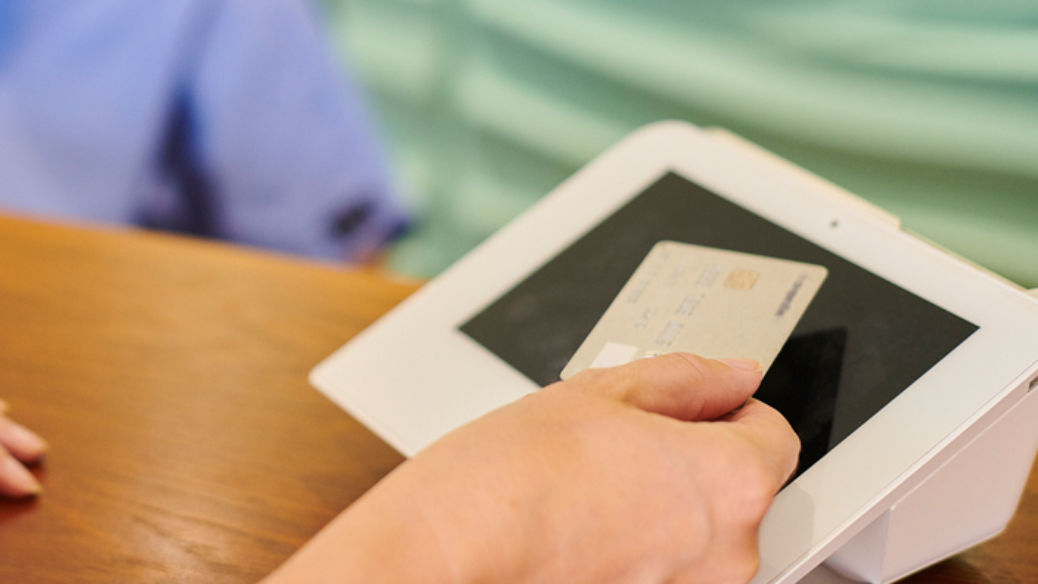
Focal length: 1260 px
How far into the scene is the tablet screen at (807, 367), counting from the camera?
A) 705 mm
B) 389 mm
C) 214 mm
B)
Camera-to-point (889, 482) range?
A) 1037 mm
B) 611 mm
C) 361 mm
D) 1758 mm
C)
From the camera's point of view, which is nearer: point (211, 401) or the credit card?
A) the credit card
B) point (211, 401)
A)
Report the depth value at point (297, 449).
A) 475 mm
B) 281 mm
A)
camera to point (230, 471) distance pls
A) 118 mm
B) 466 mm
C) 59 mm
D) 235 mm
B)
